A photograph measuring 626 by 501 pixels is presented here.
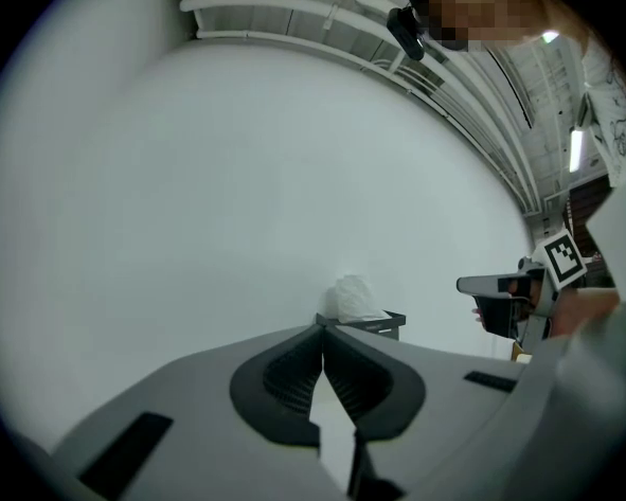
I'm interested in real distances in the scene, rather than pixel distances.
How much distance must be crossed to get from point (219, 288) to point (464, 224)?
101.6cm

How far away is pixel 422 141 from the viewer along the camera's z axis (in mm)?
647

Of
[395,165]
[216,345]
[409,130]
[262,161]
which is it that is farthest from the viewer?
[409,130]

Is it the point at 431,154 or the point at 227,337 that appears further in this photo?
the point at 431,154

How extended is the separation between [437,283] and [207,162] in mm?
796

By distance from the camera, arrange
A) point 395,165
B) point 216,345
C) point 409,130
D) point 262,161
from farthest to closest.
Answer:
point 409,130 → point 395,165 → point 262,161 → point 216,345

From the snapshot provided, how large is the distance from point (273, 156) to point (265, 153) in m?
0.025

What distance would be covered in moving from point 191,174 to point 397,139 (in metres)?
0.784

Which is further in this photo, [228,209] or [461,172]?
[461,172]

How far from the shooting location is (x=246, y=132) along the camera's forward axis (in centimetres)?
37.8

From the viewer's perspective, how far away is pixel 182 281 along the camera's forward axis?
278 mm

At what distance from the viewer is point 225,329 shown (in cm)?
28.7

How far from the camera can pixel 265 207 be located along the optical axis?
356mm

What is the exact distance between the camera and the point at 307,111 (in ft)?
1.509

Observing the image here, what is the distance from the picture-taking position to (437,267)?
1.577ft

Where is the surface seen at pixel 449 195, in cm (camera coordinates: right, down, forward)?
(66.1, -26.8, 60.5)

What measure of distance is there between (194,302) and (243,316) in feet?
0.346

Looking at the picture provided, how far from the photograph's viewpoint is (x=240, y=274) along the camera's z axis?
31.8 centimetres

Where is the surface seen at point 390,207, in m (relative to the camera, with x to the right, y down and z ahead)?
(0.241, -0.136, 0.459)

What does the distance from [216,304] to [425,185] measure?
31.70 inches

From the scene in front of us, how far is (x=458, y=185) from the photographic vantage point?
2.189 feet

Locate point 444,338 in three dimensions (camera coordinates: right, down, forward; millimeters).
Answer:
(480, 328, 441)

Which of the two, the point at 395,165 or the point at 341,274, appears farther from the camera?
the point at 395,165
